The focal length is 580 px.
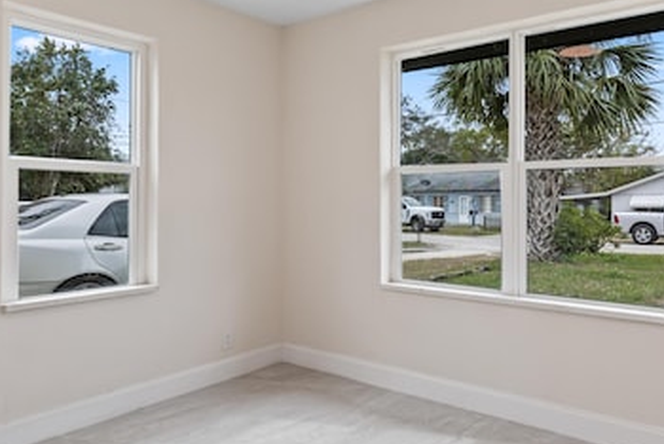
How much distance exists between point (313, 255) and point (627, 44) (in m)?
2.49

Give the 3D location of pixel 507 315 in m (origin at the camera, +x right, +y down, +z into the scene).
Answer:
(1.03, 0.54, 3.38)

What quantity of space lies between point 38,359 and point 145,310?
666mm

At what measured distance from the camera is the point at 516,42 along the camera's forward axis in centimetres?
339

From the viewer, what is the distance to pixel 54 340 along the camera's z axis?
3.20m

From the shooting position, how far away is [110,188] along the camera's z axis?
3.53 meters

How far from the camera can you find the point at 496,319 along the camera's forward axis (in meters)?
3.42

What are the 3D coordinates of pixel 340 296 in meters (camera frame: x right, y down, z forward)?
(0.06, 0.53, 4.21)

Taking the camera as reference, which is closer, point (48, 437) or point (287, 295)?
point (48, 437)

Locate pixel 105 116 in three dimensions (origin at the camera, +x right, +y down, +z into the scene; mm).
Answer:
(-1377, -648, 3494)

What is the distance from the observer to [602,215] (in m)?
3.14

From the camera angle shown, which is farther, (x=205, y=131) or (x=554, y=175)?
(x=205, y=131)

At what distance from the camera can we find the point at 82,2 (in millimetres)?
3219

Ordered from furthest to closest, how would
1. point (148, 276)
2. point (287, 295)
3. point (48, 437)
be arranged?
point (287, 295), point (148, 276), point (48, 437)

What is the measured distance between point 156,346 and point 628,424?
107 inches

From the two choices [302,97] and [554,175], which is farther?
[302,97]

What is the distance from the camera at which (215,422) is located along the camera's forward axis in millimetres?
3346

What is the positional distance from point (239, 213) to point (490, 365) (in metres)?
2.01

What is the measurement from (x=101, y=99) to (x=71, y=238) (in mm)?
848

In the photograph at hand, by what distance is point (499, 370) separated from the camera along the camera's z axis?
3406 millimetres

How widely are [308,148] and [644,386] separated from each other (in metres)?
2.65

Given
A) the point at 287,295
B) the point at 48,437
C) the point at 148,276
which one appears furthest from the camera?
the point at 287,295

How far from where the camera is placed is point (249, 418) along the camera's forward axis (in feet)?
11.2
